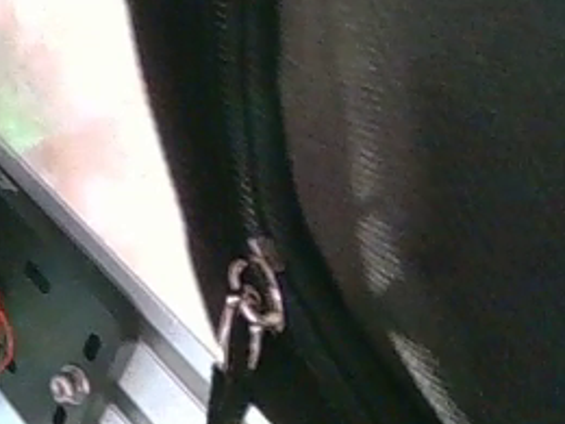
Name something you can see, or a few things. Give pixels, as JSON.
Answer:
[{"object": "small metal ring", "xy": [253, 292]}]

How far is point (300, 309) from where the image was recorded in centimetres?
12.3

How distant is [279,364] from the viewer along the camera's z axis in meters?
0.12

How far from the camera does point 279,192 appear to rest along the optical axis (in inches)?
4.95

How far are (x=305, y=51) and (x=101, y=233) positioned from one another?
18.6 centimetres

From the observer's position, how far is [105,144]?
290 millimetres

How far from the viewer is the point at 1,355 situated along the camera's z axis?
32.7 cm

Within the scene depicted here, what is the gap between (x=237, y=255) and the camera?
0.13 meters

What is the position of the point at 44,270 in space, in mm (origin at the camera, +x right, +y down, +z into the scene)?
(-86, 21, 304)

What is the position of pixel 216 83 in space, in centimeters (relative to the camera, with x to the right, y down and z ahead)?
(-1.0, -1.9, 12.4)

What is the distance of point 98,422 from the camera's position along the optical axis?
31.2cm

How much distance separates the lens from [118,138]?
28.6 centimetres
